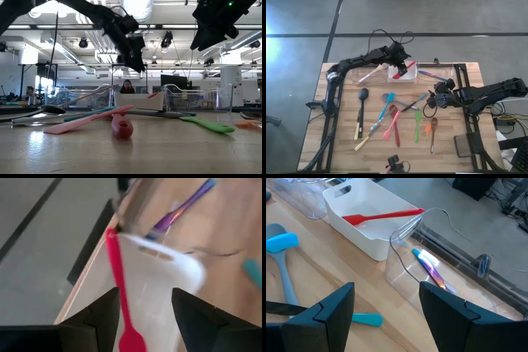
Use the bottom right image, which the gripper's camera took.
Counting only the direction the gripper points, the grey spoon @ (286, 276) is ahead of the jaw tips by 171 millimeters.
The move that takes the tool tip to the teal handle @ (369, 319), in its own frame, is 21 millimeters to the left, 137 millimeters down and 133 millimeters forward.
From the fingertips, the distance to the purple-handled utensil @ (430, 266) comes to 286 millimeters.
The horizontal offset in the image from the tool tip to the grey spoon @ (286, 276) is 175 millimeters to the left.
